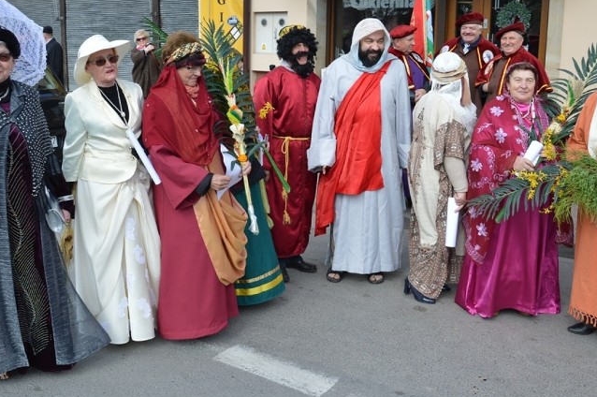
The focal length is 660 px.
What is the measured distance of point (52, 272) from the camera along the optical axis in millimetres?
3406

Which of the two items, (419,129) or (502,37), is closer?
(419,129)

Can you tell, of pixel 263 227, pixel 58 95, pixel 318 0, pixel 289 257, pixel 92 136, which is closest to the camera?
pixel 92 136

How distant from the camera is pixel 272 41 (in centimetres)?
989

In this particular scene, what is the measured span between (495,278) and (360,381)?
4.19ft

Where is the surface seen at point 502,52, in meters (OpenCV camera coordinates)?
(1.83, -1.30, 5.90)

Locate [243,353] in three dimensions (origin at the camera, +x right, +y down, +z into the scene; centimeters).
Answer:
(-31, 89, 380)

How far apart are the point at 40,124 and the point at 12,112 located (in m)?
0.18

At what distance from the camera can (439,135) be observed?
4242 mm

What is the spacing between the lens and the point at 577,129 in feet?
12.8

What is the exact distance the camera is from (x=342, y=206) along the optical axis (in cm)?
487

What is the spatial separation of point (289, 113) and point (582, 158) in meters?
2.07

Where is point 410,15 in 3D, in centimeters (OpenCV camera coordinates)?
(155, -254, 910)

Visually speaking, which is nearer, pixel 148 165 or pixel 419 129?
pixel 148 165

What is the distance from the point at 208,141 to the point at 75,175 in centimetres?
78

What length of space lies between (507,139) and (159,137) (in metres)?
2.11

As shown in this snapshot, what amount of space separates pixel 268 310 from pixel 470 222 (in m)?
1.45

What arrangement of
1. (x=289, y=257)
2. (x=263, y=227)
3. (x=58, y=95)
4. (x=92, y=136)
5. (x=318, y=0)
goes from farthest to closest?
(x=318, y=0)
(x=58, y=95)
(x=289, y=257)
(x=263, y=227)
(x=92, y=136)

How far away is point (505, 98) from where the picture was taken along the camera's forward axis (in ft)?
13.5

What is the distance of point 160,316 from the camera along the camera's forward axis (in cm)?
382

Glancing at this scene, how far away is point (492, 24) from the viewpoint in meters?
8.28

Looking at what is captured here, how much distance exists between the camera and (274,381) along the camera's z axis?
3476 mm

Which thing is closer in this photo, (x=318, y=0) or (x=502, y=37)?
(x=502, y=37)
